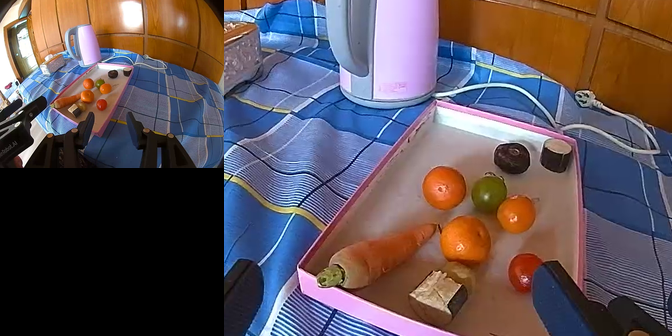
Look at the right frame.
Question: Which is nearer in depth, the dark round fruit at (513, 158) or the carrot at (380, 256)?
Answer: carrot

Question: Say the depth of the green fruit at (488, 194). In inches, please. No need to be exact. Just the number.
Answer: 12

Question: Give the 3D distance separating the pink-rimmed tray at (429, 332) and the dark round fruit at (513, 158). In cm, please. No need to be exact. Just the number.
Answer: 23

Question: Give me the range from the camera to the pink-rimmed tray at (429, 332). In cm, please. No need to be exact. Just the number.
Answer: 19

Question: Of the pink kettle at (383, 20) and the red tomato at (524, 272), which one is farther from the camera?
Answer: pink kettle

